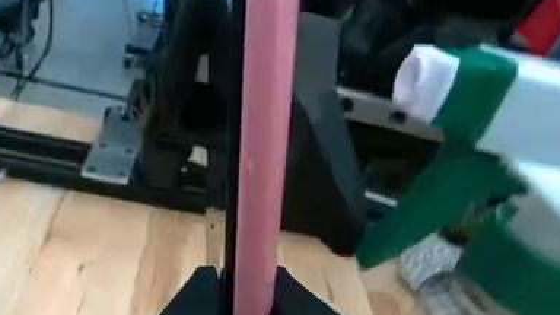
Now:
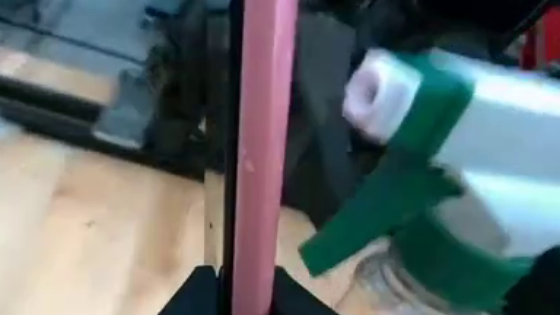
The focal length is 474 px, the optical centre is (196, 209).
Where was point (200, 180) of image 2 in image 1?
[193, 209]
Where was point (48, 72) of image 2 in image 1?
[32, 116]
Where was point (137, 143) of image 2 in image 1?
[127, 179]
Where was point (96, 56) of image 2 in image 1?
[82, 96]
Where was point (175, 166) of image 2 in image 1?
[169, 200]
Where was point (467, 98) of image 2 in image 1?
moved
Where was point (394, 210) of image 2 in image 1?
moved
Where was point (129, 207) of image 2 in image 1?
[122, 244]
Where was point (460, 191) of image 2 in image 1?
moved
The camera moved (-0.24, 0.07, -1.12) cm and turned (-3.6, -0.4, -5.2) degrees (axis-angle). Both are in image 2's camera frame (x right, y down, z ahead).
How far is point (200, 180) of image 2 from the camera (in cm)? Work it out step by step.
Same point in image 1: (193, 209)
Lens distortion: small
Without the rotation = (193, 209) rotated by (3.6, 0.4, 5.2) degrees = (198, 179)
Parallax in x = 198 - 200 = -2 px, too small to triangulate
Estimated depth: about 52.1 cm
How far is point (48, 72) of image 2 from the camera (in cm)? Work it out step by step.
Same point in image 1: (32, 116)
Lens distortion: small
Without the rotation = (32, 116) rotated by (3.6, 0.4, 5.2) degrees = (44, 70)
Parallax in x = 44 - 48 = -4 px, too small to triangulate
Estimated depth: about 60.7 cm
